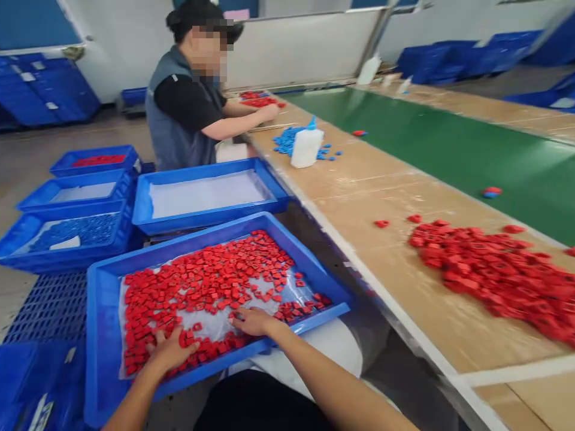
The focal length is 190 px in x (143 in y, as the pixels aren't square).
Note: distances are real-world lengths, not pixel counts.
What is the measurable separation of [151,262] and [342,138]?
1019mm

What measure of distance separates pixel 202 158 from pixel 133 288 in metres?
0.84

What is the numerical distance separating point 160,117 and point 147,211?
1.872 feet

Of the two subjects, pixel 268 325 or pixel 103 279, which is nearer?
pixel 268 325

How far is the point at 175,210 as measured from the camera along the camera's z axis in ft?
2.94

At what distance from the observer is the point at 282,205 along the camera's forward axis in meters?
0.80

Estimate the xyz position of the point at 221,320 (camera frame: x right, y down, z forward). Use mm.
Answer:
(-176, 385, 494)

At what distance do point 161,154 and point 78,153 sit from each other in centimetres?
135.8

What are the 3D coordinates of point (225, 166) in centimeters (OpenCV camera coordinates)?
(-30.8, -32.7, 92.9)

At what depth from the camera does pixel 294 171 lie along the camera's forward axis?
2.374ft

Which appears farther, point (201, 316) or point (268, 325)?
point (201, 316)

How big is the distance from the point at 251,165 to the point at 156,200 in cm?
55.2

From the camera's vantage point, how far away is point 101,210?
1.01 m

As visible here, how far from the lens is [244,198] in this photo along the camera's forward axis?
93.8cm

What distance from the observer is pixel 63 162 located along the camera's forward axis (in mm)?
1264

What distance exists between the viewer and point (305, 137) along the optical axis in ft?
2.09

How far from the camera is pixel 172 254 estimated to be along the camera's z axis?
0.60m

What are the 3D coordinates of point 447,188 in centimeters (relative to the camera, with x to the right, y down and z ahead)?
(44.3, -10.4, 72.4)

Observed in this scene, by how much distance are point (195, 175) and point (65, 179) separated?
53.71 inches

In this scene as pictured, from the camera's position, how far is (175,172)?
85.7cm
